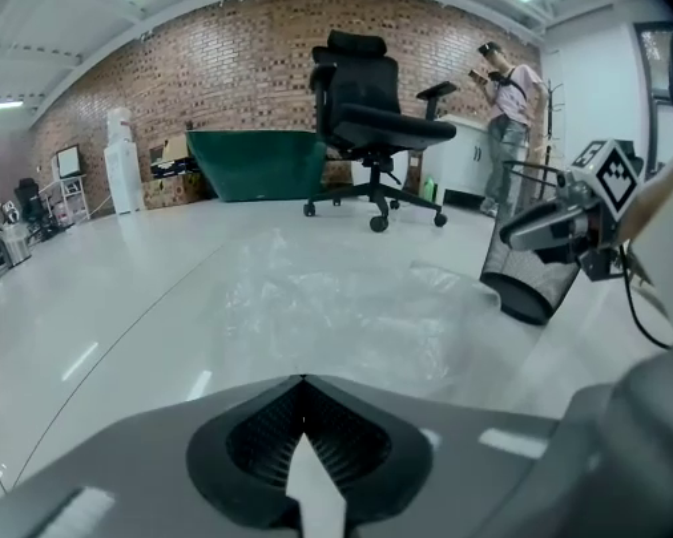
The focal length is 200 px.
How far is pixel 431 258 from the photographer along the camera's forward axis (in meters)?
0.572

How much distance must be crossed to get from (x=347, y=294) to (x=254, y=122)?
2253 mm

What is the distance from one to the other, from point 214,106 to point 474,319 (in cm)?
269.7

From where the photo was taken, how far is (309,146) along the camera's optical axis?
1.383m

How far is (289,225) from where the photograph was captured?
82.2 centimetres

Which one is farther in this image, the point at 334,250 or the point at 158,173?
the point at 158,173

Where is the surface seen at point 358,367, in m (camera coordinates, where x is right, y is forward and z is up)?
(0.029, 0.228, -0.118)

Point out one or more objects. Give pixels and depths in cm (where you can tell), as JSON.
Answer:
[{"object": "crinkled bag", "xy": [338, 303], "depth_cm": 34.4}, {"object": "wastebasket", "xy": [536, 275]}]

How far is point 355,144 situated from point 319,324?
2.767ft

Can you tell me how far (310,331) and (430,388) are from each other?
0.171 m

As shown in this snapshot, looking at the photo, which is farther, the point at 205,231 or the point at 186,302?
the point at 205,231

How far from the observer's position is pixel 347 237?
702mm

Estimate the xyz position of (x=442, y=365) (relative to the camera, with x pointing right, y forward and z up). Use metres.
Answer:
(0.141, 0.236, -0.123)

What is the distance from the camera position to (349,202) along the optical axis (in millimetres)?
1471

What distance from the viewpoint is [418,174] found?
82.22 inches

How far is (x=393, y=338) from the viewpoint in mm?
277

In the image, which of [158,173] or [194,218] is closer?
[194,218]

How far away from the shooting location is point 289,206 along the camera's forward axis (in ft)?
4.119
